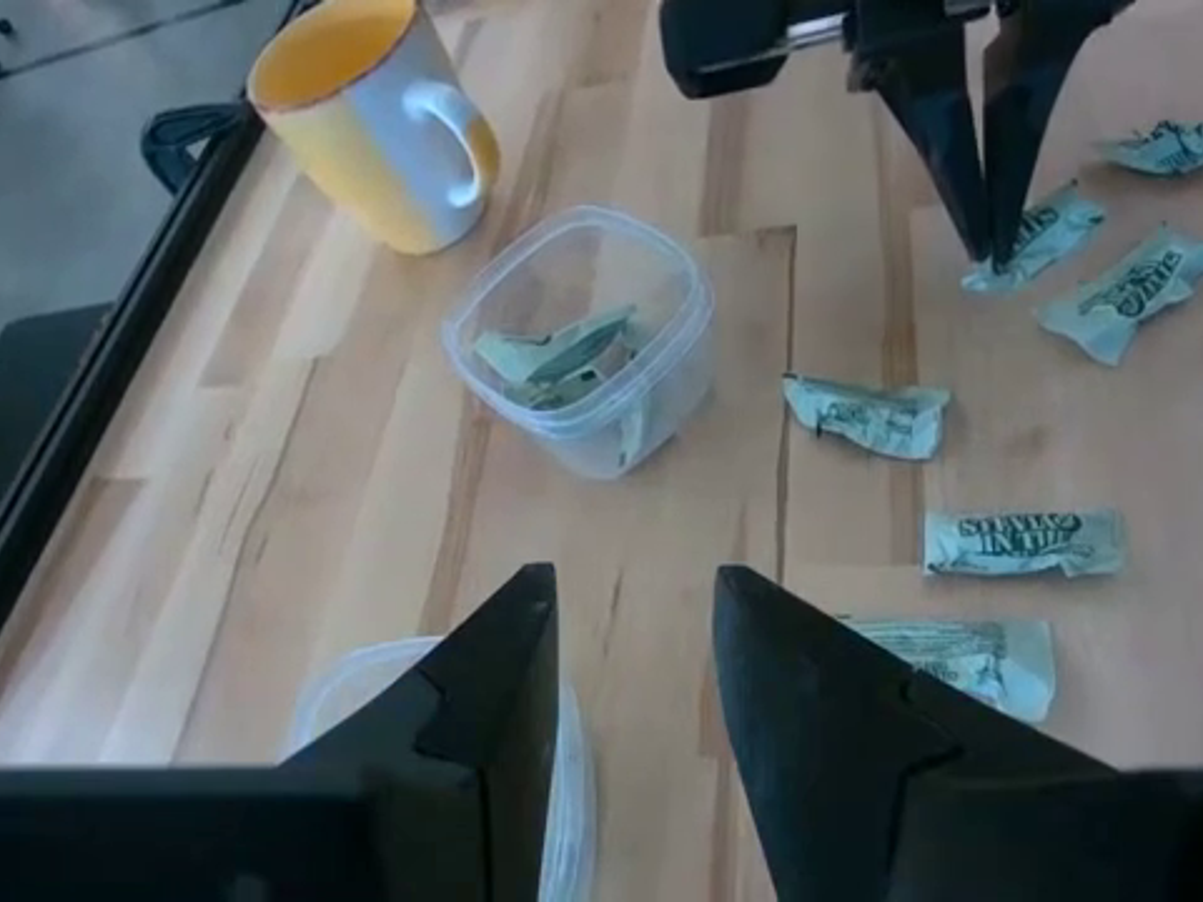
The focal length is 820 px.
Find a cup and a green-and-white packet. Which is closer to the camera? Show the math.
Cup: pixel (359, 98), depth ≈ 32.9 cm
Green-and-white packet: pixel (1098, 314), depth ≈ 26.3 cm
Comparison: 26.3 < 32.9
Closer: green-and-white packet
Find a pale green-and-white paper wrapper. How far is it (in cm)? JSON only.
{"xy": [1066, 216], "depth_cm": 29.3}
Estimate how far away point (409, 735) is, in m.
0.06
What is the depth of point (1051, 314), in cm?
27.2
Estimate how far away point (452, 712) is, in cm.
6.6
